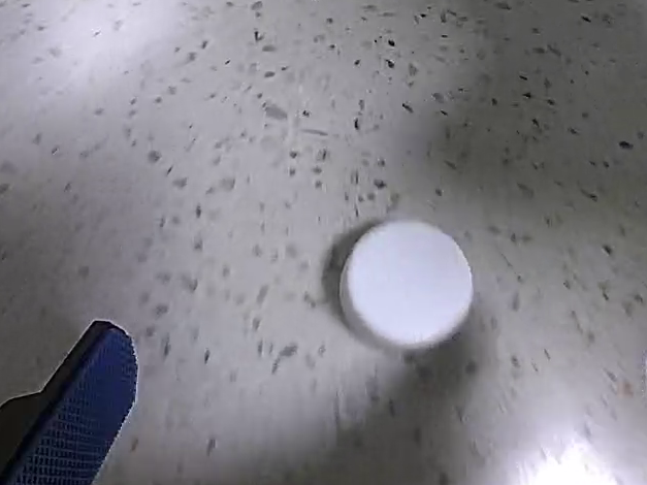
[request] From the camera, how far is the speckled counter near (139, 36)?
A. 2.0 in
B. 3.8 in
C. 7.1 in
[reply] C
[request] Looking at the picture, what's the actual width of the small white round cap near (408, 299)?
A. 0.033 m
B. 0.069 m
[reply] A
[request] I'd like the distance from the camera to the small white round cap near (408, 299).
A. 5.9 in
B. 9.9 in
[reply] A
